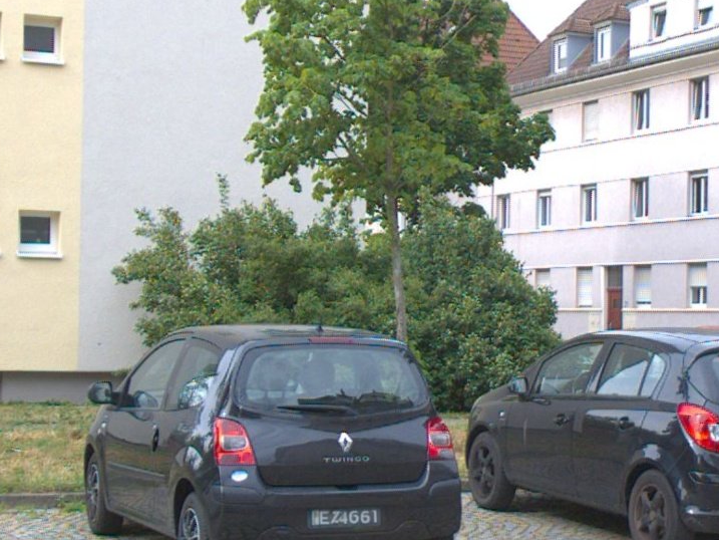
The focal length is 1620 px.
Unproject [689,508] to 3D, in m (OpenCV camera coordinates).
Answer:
(2.14, 1.47, 10.38)

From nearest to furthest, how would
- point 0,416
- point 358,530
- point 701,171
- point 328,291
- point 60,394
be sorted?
point 358,530
point 0,416
point 328,291
point 60,394
point 701,171

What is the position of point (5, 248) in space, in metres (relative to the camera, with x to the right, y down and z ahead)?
(-5.24, -0.30, 24.37)

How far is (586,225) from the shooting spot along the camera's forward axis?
61.7 metres

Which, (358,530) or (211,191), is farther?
(211,191)

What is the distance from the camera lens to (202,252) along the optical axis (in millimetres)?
23971

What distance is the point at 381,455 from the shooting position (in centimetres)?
935

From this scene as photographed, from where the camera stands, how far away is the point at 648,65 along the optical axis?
57015mm

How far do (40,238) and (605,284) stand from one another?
125 feet

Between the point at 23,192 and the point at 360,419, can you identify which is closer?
the point at 360,419

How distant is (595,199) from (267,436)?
175ft

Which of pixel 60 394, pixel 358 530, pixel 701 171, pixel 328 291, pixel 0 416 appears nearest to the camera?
pixel 358 530

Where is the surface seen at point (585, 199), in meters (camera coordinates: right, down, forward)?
(8.67, -2.58, 62.02)

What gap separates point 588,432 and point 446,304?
41.2 feet

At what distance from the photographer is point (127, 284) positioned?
24147 millimetres

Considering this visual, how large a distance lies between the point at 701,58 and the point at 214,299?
34.9 m

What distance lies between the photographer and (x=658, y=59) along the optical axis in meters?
56.3

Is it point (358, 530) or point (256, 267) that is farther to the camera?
point (256, 267)

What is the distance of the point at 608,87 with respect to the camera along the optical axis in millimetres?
60097

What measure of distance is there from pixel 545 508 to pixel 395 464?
413 cm

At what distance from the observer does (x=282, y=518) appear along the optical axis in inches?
355

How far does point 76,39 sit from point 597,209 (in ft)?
126

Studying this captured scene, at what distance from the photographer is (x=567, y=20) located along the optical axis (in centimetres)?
6497
